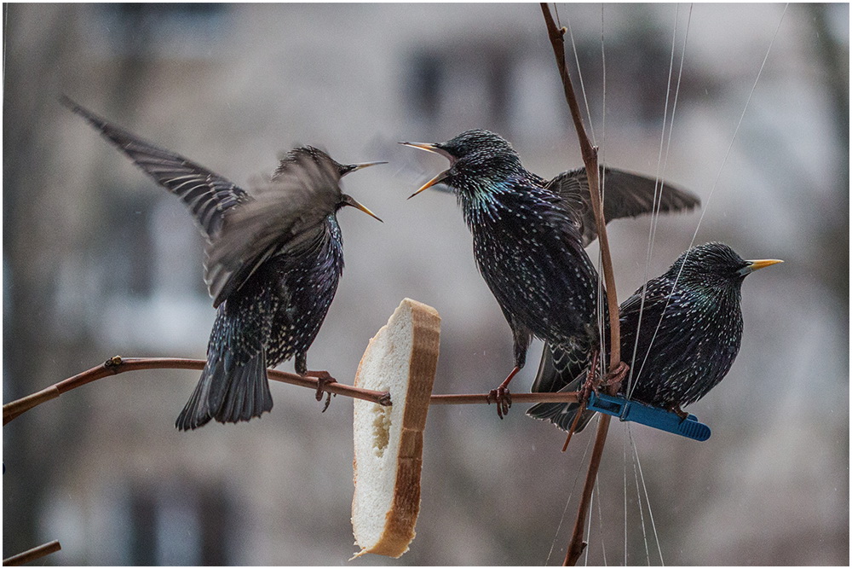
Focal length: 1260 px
### I need the width of the blue plastic clothespin seen at <648, 415>.
0.8 cm

### What's the distance to the slice of bread seen at <393, 429> from the camera position?
57.8 cm

### longest dimension the slice of bread seen at <393, 429>
11.7 cm

### How far is it from the perched starling seen at <254, 266> over to the blue plastic clothespin seen at <648, 415>?
19.4 cm

